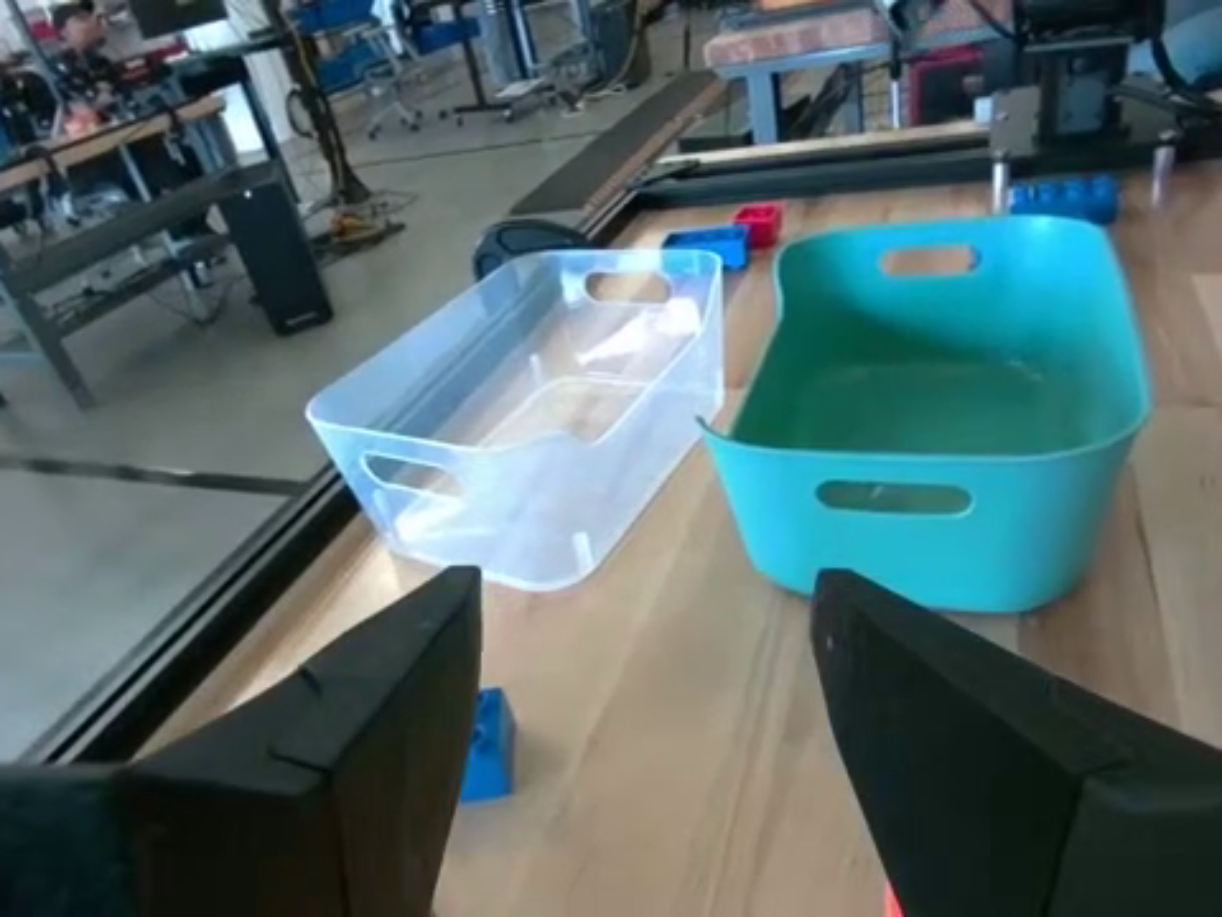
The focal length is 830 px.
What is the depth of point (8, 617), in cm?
199.2
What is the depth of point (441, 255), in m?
3.629
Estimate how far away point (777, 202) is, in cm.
71.7
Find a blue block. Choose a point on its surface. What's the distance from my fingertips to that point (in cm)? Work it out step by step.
Where the fingertips would meet: at (665, 610), depth: about 11.0 cm
Blue block: at (490, 773), depth: about 27.0 cm
Ahead = object depth - fingertip depth = 27.0 - 11.0 = 16.0 cm
Right of the fingertips: about -4.3 cm
Down from the fingertips: about 8.2 cm
Straight-line distance = sqrt(ahead^2 + right^2 + down^2) = sqrt(16.0^2 + (-4.3)^2 + 8.2^2) = 18.5 cm
